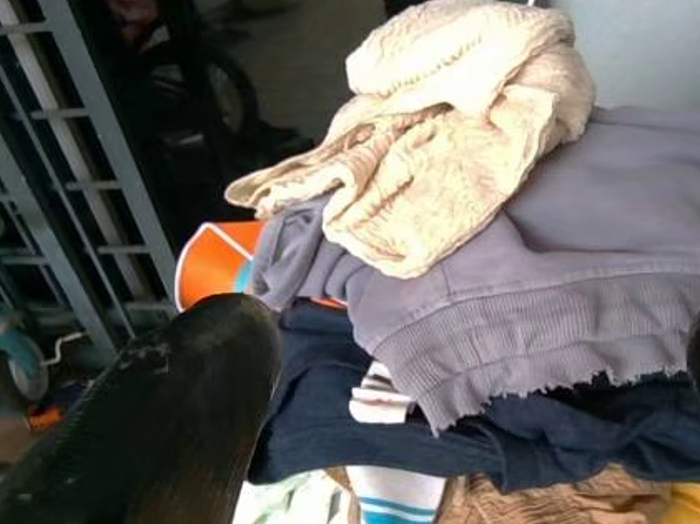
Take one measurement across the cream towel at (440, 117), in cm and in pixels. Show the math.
Real size ≈ 17.5 cm
Endpoints: (325, 227), (554, 10)
Size in pixels = √((554 − 325)² + (227 − 10)²) = 315 px
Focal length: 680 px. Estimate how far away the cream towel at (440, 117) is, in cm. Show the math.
Distance from the camera = focal length × real size / size in pixels = 680 × 17.5 / 315 = 37.8 cm
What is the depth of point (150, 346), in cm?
7.8
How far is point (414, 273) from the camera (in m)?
0.36
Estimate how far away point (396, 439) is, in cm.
36.5
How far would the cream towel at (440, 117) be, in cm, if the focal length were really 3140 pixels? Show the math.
Distance from the camera = focal length × real size / size in pixels = 3140 × 17.5 / 315 = 174.4 cm
